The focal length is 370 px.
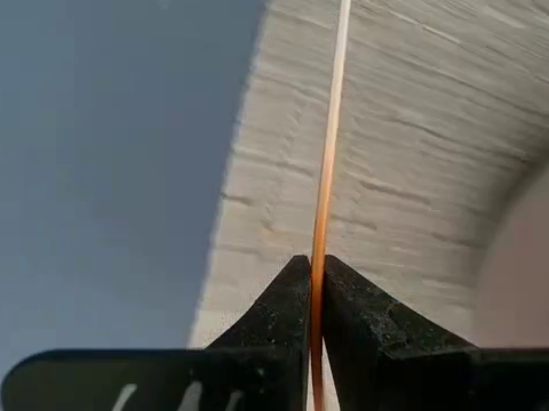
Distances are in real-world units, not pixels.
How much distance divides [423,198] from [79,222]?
13.2cm

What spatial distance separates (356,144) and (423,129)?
28 mm

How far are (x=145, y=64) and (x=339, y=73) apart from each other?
0.06 m

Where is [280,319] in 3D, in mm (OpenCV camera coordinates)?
(1, 21, 67)

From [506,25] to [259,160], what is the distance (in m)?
0.10

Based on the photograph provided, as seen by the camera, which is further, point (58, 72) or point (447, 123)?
point (447, 123)

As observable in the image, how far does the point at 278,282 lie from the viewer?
84 mm

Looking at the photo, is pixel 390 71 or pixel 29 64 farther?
pixel 390 71

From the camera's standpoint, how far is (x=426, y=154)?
147mm

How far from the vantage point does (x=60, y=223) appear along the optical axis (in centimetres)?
12.6

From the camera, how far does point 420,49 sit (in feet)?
0.43

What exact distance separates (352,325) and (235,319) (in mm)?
92

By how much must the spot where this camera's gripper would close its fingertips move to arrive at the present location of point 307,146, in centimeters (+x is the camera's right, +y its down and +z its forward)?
(0.0, -4.1, 2.5)

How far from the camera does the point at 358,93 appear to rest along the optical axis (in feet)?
0.43

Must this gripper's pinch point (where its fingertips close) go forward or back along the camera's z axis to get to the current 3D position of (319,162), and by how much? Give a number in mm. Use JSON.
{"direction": "forward", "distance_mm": 28}

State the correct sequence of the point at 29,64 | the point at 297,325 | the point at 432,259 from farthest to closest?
the point at 432,259 → the point at 29,64 → the point at 297,325

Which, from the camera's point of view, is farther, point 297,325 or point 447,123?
point 447,123

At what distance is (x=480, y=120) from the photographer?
0.484ft

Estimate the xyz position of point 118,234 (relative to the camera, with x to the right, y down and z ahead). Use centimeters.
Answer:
(-5.5, 1.0, 13.2)

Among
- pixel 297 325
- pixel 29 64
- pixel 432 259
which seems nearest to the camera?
pixel 297 325

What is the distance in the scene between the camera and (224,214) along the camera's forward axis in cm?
13.7

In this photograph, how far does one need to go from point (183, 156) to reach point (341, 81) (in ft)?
0.20

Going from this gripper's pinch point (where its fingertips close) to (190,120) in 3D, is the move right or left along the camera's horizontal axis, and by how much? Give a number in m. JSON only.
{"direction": "left", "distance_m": 0.039}

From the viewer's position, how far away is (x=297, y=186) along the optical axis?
0.14 metres

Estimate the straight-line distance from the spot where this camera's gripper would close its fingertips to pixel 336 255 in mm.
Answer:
46

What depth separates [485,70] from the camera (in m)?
0.14

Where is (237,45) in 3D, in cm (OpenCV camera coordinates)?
(-1.2, -5.1, 11.8)
